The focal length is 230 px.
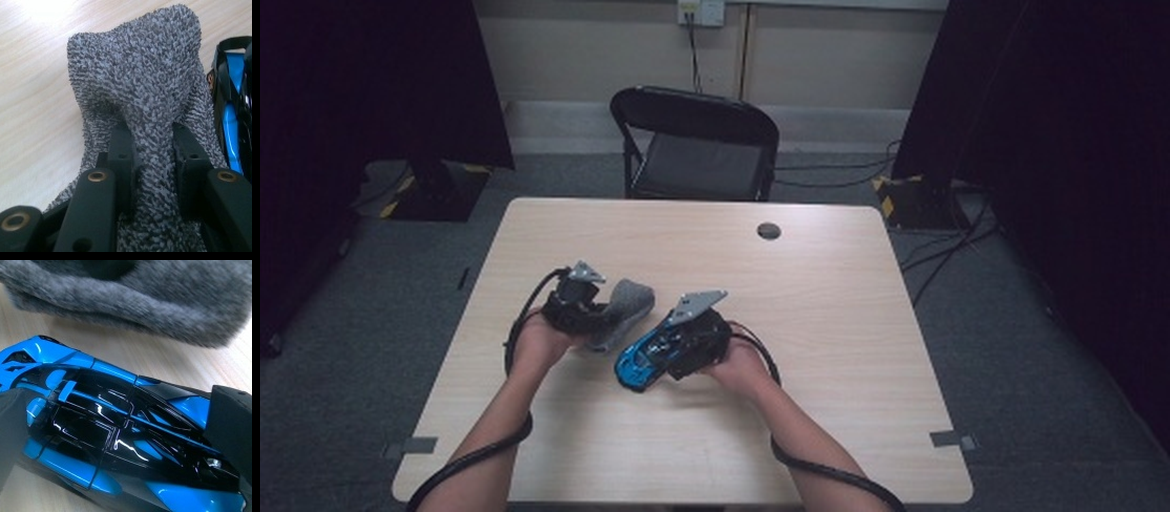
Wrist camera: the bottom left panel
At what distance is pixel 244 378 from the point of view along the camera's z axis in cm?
16.3

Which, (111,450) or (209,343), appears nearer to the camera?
(111,450)

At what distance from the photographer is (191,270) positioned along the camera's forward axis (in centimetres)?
11.0

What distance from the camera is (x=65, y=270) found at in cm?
12.2

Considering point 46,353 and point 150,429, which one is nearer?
point 150,429

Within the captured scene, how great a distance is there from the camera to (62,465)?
0.080m

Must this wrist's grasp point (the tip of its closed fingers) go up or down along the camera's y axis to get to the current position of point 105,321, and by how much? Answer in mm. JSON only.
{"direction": "up", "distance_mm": 45}

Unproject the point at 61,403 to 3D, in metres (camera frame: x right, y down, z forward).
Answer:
(-0.026, 0.007, 0.090)

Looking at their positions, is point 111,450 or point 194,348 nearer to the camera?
point 111,450

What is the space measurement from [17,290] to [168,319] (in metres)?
0.089

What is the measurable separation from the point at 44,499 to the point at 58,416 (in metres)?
0.047

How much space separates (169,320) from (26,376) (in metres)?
0.076

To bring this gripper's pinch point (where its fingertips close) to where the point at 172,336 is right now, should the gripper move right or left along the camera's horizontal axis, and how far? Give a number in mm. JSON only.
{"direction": "right", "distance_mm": 30}

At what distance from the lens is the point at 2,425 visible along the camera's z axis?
6.4cm

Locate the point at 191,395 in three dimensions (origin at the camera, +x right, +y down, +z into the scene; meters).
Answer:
(0.027, 0.004, 0.100)

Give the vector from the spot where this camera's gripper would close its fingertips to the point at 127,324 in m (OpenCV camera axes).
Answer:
(0.007, -0.042, 0.021)

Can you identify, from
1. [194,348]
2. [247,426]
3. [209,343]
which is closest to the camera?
[247,426]

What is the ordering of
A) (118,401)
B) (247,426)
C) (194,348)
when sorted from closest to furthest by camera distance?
(247,426) < (118,401) < (194,348)

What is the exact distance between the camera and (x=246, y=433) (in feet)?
0.241

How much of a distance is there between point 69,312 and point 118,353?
0.045 meters

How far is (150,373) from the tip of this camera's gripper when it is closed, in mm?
50

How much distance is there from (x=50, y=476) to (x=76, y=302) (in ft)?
0.297

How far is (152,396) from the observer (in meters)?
0.098

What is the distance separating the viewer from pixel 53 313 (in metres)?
0.137

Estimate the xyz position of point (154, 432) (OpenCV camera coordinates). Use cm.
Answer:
(1.1, 1.8, 8.8)

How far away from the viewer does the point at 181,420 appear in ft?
0.306

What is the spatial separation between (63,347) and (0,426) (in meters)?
0.058
